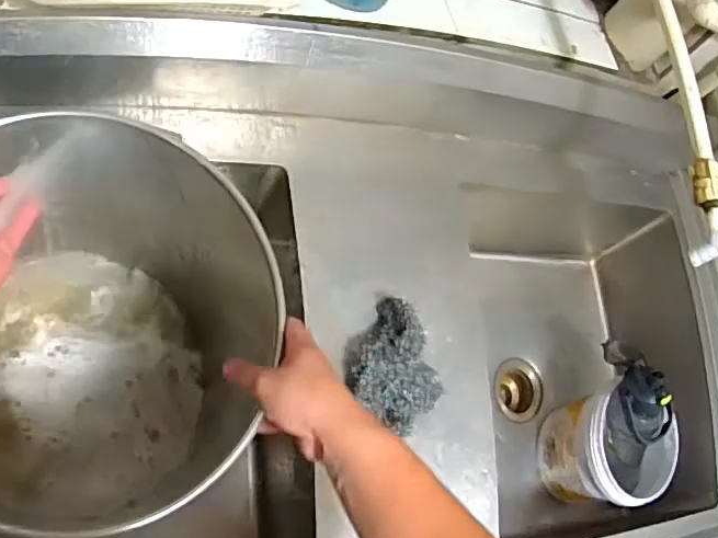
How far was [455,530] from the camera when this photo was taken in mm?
439

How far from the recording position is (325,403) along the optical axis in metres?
0.518

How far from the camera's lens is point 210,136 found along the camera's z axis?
831 millimetres

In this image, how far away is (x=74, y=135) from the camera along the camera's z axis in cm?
61.6

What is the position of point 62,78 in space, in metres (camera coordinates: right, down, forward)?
(-0.336, -0.234, 0.721)

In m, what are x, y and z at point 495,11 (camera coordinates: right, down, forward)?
(0.233, -0.379, 0.964)

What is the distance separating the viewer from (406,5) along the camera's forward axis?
0.899m

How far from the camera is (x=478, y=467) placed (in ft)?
2.723

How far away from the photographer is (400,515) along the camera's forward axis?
0.455 metres

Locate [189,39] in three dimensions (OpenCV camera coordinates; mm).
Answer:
(-180, -267, 731)

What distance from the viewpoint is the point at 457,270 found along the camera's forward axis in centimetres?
90.8

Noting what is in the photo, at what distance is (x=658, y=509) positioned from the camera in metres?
1.226
